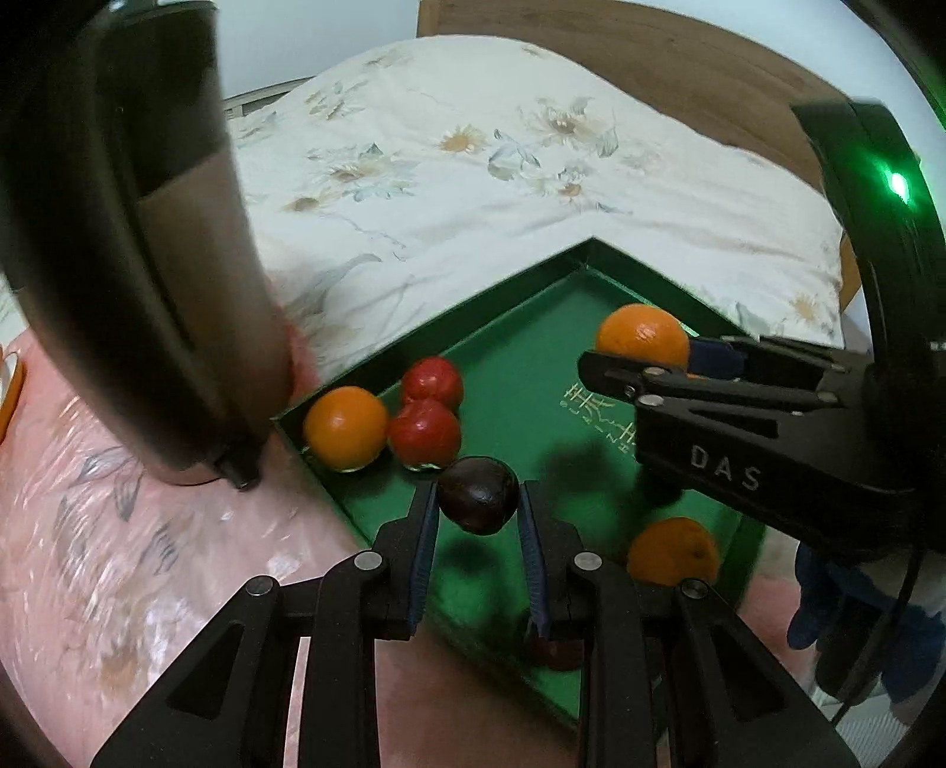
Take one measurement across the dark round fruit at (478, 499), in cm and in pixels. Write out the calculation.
True size ≈ 2.5 cm
Edges: (478, 456), (478, 534)
Size in pixels = 534 - 456 = 78 px
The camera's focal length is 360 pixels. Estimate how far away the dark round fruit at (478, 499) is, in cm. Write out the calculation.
Depth = focal length · true size / size in pixels = 360 · 2.5 / 78 = 11.5 cm
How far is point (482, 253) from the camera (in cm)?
29.2
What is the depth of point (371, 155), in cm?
43.6
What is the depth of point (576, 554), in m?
0.080
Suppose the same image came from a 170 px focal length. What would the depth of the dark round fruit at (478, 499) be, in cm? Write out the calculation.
Depth = focal length · true size / size in pixels = 170 · 2.5 / 78 = 5.4 cm
